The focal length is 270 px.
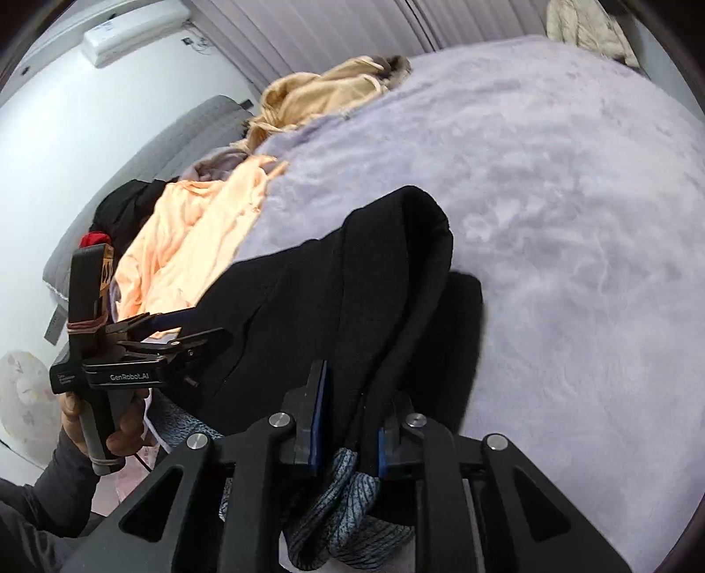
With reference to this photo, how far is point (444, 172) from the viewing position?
0.266m

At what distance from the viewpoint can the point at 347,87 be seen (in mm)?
695

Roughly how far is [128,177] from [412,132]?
142.9cm

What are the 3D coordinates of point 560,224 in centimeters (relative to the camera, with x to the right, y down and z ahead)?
(16.1, -5.7, 15.0)

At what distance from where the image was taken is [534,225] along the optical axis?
164 millimetres

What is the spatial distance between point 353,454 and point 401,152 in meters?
0.384

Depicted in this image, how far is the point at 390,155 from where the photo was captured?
36.1 cm

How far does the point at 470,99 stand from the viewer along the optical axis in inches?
13.57

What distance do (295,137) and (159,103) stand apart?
166.7 cm

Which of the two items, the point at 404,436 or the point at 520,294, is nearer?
the point at 404,436

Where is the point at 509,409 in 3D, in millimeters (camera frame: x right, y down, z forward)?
(87, 58, 118)

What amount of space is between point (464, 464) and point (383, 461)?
0.91 inches

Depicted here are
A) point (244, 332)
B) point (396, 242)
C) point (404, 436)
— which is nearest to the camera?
point (404, 436)

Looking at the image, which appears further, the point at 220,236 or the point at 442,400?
the point at 220,236

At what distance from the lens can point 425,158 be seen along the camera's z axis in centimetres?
30.4

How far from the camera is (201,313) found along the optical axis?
0.247 m

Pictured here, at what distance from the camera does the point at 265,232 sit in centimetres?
43.5
